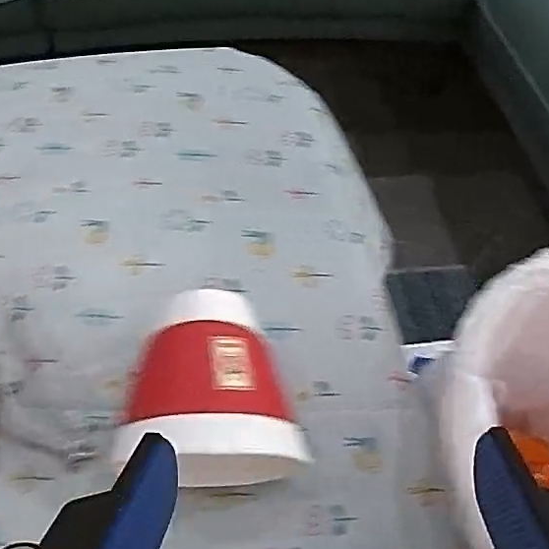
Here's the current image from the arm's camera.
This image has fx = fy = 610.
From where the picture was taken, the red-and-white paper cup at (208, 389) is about 25.6 centimetres away.
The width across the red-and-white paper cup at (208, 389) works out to 7.8 centimetres.
